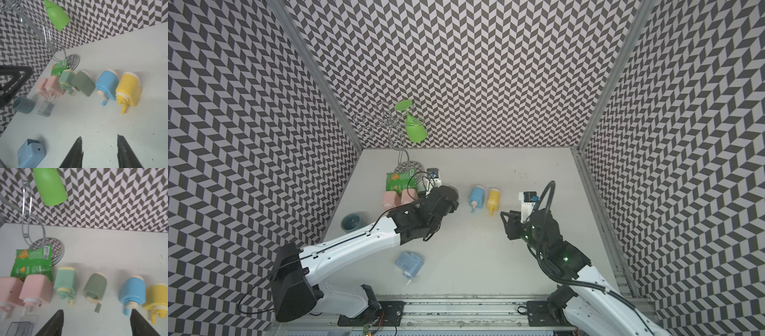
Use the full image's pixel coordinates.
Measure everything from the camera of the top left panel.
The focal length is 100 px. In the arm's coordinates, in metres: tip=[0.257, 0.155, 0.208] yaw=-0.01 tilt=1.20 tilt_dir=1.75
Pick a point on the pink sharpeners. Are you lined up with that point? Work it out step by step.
Pink sharpeners: at (52, 85)
Going straight down, the gripper lands at: (129, 157)
Error right in the image: about -0.277 m
Error up in the image: about 0.259 m
Image right, in the arm's axes = (cos(yaw), sin(yaw)) = (cos(-0.01), sin(-0.01)) = (1.000, -0.010)
Image up, in the arm's axes = (-sin(yaw), cos(yaw)) = (0.010, 1.000)
Move = error right * image right + error up * image up = -0.277 * (1.000, -0.010) + 0.259 * (0.010, 1.000) = (-0.274, 0.262) m
Goal = tip + move = (0.257, 0.155) + (-0.274, 0.262) = (-0.017, 0.417) m
Distance to move = sqrt((-0.274)^2 + 0.262^2) = 0.379 m
Lined up (within 0.02 m)? 0.379 >= 0.02, so no
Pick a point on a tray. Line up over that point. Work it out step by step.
Tray: at (45, 108)
Going straight down, the gripper lands at: (129, 157)
Error right in the image: about -0.324 m
Error up in the image: about 0.176 m
Image right, in the arm's axes = (cos(yaw), sin(yaw)) = (cos(-0.01), sin(-0.01)) = (1.000, -0.010)
Image up, in the arm's axes = (-sin(yaw), cos(yaw)) = (0.010, 1.000)
Move = error right * image right + error up * image up = -0.324 * (1.000, -0.010) + 0.176 * (0.010, 1.000) = (-0.322, 0.179) m
Goal = tip + move = (0.257, 0.155) + (-0.322, 0.179) = (-0.065, 0.334) m
Distance to move = sqrt((-0.322)^2 + 0.179^2) = 0.368 m
Lined up already (within 0.02 m)? 0.368 >= 0.02, so no
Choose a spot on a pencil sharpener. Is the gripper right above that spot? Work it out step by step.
Pencil sharpener: at (31, 153)
Going straight down, the gripper lands at: (129, 157)
Error right in the image: about -0.284 m
Error up in the image: about 0.012 m
Image right, in the arm's axes = (cos(yaw), sin(yaw)) = (cos(-0.01), sin(-0.01)) = (1.000, -0.010)
Image up, in the arm's axes = (-sin(yaw), cos(yaw)) = (0.010, 1.000)
Move = error right * image right + error up * image up = -0.284 * (1.000, -0.010) + 0.012 * (0.010, 1.000) = (-0.284, 0.015) m
Goal = tip + move = (0.257, 0.155) + (-0.284, 0.015) = (-0.027, 0.170) m
Distance to move = sqrt((-0.284)^2 + 0.015^2) = 0.284 m
Lined up (within 0.02 m)? 0.284 >= 0.02, so no
